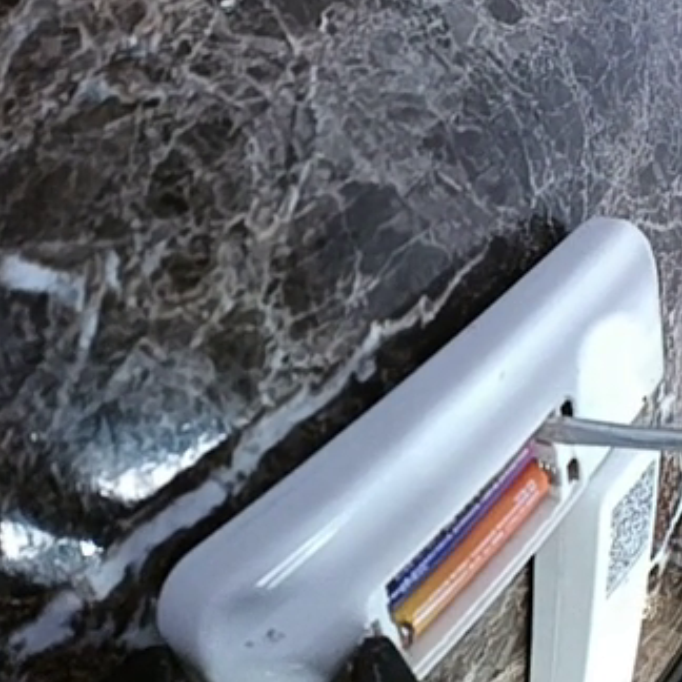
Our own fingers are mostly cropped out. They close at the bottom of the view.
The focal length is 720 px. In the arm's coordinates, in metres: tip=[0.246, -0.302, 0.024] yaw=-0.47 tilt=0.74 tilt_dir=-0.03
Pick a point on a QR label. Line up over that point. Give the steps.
QR label: at (632, 518)
Where the gripper would land: (268, 671)
Gap right in the image: about 0.107 m
Gap up in the image: about -0.011 m (as if seen from straight overhead; perspective puts the point's pixel above the landing spot)
Image right, in the arm's axes = (cos(yaw), sin(yaw)) = (cos(-0.47), sin(-0.47)) = (0.892, -0.453)
Image up, in the arm's axes = (-sin(yaw), cos(yaw)) = (0.453, 0.892)
Move = gap right * image right + gap up * image up = 0.107 * (0.892, -0.453) + (-0.011) * (0.453, 0.892) = (0.090, -0.058) m
Goal = tip + move = (0.246, -0.302) + (0.090, -0.058) = (0.336, -0.360) m
Distance to move = sqrt(0.090^2 + (-0.058)^2) = 0.107 m
Already lined up (within 0.02 m)? 0.107 >= 0.02, so no
